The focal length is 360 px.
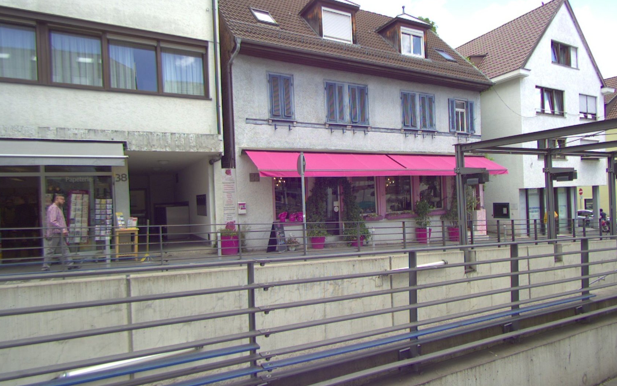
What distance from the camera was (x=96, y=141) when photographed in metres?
9.10

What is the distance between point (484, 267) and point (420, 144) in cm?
982

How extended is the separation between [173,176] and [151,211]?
2113 mm

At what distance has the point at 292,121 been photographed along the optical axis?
13014mm

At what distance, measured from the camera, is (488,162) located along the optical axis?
1666cm

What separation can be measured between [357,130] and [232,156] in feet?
17.1

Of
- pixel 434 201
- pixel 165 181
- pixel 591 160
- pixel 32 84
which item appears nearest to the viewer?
pixel 32 84

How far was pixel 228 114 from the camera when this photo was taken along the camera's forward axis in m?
12.0

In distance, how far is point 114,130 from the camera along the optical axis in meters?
9.50

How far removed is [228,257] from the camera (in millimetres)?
10354

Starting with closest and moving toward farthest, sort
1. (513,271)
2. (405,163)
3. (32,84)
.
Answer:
(513,271) → (32,84) → (405,163)

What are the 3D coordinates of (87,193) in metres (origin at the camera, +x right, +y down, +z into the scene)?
(-6.14, 0.01, 10.14)

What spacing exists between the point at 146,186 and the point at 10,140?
35.5 feet

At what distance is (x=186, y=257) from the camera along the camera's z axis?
1039 cm

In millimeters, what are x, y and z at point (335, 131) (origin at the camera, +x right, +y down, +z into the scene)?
(1054, -2277, 13926)

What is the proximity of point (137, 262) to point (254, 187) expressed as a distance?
4.42 meters

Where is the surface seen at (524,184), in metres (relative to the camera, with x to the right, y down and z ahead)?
(11.58, -0.41, 19.22)

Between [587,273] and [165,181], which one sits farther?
[165,181]

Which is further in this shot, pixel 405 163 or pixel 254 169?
pixel 405 163

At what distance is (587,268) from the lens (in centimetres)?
884

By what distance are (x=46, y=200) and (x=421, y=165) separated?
12042mm

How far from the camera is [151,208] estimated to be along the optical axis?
1838 cm

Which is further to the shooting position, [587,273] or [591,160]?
[591,160]
